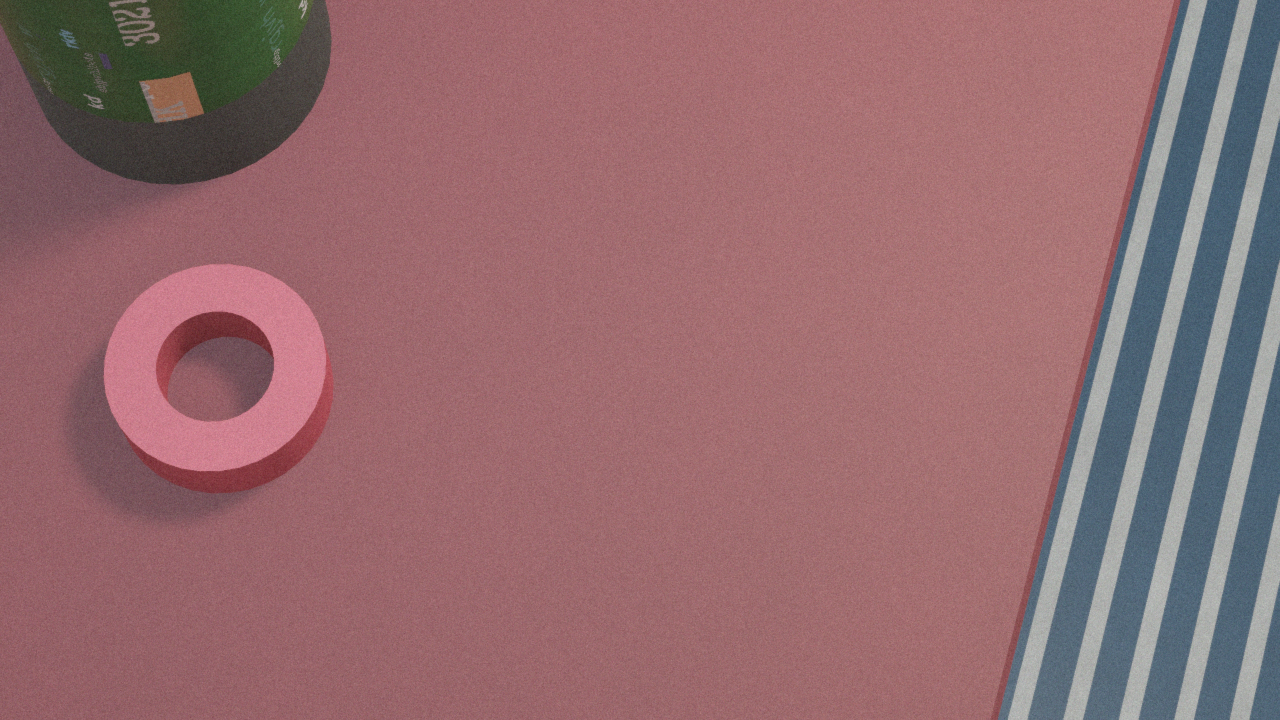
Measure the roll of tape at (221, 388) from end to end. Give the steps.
Real size ≈ 6.3 cm
Opposite edges: (183, 271), (254, 487)
Size in pixels = sqrt((254 - 183)^2 + (487 - 271)^2) = 227 px
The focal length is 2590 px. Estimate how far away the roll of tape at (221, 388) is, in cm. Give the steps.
Depth = focal length * real size / size in pixels = 2590 * 6.3 / 227 = 71.9 cm
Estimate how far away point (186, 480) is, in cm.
69.9
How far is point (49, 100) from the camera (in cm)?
71.5
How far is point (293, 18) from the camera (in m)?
0.70
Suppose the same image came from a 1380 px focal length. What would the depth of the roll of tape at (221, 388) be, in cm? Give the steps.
Depth = focal length * real size / size in pixels = 1380 * 6.3 / 227 = 38.3 cm
